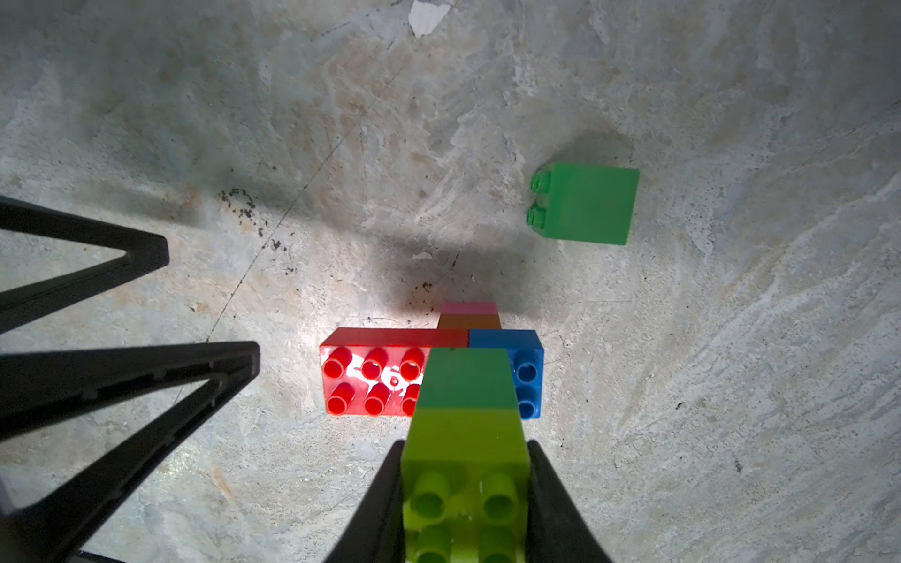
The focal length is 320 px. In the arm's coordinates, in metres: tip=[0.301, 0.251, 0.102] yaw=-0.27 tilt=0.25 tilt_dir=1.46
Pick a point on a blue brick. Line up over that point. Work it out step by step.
Blue brick: pixel (521, 343)
Where the gripper would land: (461, 458)
Offset right in the image ≈ 0.024 m
Offset up in the image ≈ 0.016 m
Image right, in the arm's axes = (cos(yaw), sin(yaw)) = (cos(-0.27), sin(-0.27)) = (0.964, -0.267)
Image up, in the arm's axes = (-sin(yaw), cos(yaw)) = (0.267, 0.964)
Move = offset right × image right + offset up × image up = 0.024 × (0.964, -0.267) + 0.016 × (0.267, 0.964) = (0.027, 0.009) m
Target = tip + move = (0.301, 0.251) + (0.027, 0.009) = (0.328, 0.260) m
Distance to move = √(0.027² + 0.009²) = 0.028 m
Lined up before moving (within 0.02 m)? 0.028 ≥ 0.02, so no
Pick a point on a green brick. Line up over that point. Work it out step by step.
Green brick: pixel (583, 206)
Where the gripper would land: (461, 458)
Offset right in the image ≈ 0.051 m
Offset up in the image ≈ 0.069 m
Image right, in the arm's axes = (cos(yaw), sin(yaw)) = (cos(-0.27), sin(-0.27)) = (0.964, -0.267)
Image up, in the arm's axes = (-sin(yaw), cos(yaw)) = (0.267, 0.964)
Move = offset right × image right + offset up × image up = 0.051 × (0.964, -0.267) + 0.069 × (0.267, 0.964) = (0.068, 0.053) m
Target = tip + move = (0.301, 0.251) + (0.068, 0.053) = (0.369, 0.304) m
Distance to move = √(0.068² + 0.053²) = 0.086 m
Lined up before moving (within 0.02 m)? 0.086 ≥ 0.02, so no
